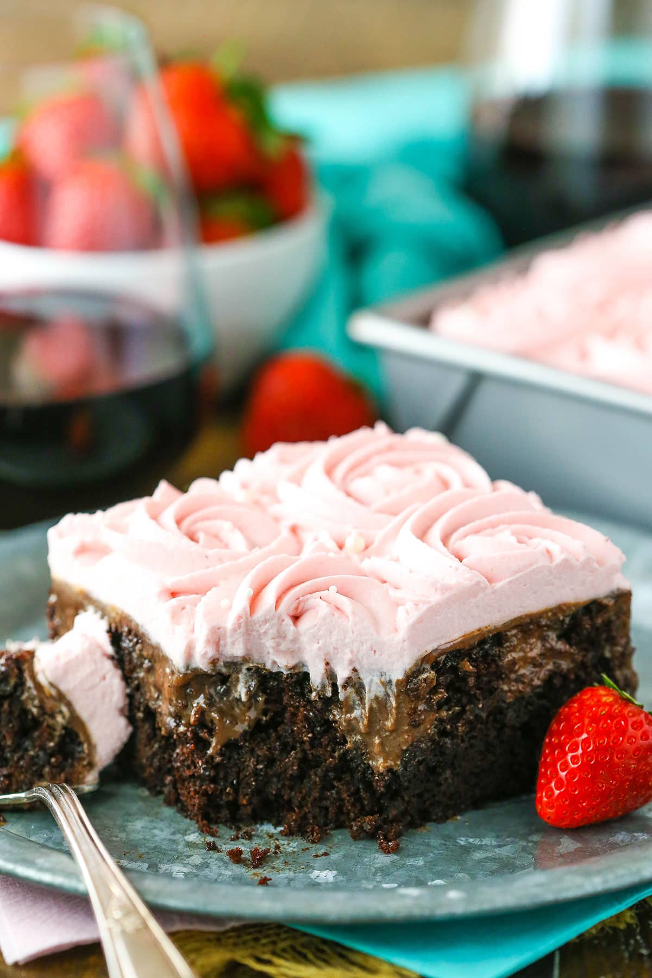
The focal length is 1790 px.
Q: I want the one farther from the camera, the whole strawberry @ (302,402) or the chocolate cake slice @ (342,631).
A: whole strawberry
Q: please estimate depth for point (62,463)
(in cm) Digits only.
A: 40.6
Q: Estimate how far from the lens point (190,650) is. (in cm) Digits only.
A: 30.8
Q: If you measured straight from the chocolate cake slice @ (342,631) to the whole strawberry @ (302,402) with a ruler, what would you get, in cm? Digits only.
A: 14.9
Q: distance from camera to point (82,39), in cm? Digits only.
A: 43.3
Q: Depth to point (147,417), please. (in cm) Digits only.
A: 41.3
